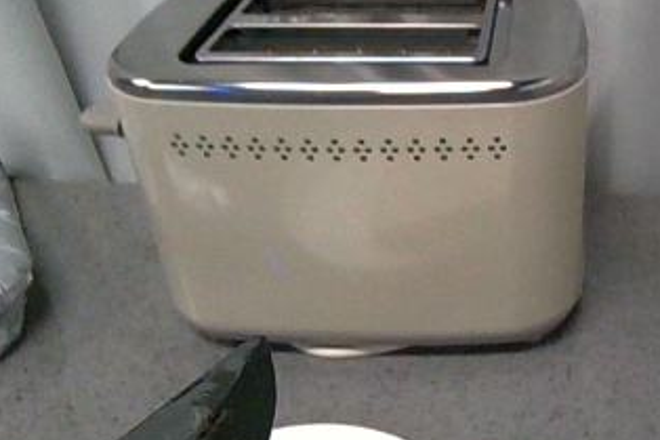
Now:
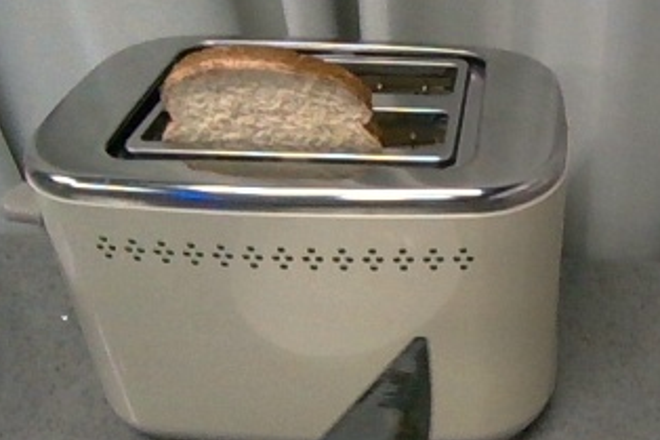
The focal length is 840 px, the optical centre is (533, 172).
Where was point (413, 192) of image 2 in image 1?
[451, 86]
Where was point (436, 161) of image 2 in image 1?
[471, 61]
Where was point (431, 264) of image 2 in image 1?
[468, 153]
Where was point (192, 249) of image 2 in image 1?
[255, 143]
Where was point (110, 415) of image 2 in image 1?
[176, 322]
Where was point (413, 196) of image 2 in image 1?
[451, 89]
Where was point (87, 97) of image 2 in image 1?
[157, 24]
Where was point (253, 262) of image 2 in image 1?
[309, 154]
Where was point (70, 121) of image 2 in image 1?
[142, 41]
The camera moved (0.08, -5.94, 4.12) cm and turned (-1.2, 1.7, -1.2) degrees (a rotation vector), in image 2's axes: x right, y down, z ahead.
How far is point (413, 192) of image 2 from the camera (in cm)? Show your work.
Same point in image 1: (451, 86)
Lens distortion: small
Corrected for the turn = (451, 86) rotated by (1.2, -1.7, 1.2) degrees = (428, 66)
Parallax in y = 66 - 192 = -126 px
Pixels from centre = 66 - 172 = -106 px
Depth = (focal length · move down - pixels from centre · move ahead) / parallax = (840 · (-5.94) - (-106) · 4.12) / (-126) = (-4989.6 - (-436.72)) / (-126) = -4552.88 / (-126) = 36.1 cm
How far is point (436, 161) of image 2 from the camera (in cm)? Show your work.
Same point in image 1: (471, 61)
Lens distortion: small
Corrected for the turn = (471, 61) rotated by (1.2, -1.7, 1.2) degrees = (448, 41)
Parallax in y = 41 - 161 = -120 px
Pixels from centre = 41 - 172 = -131 px
Depth = (focal length · move down - pixels from centre · move ahead) / parallax = (840 · (-5.94) - (-131) · 4.12) / (-120) = (-4989.6 - (-539.72)) / (-120) = -4449.88 / (-120) = 37.1 cm
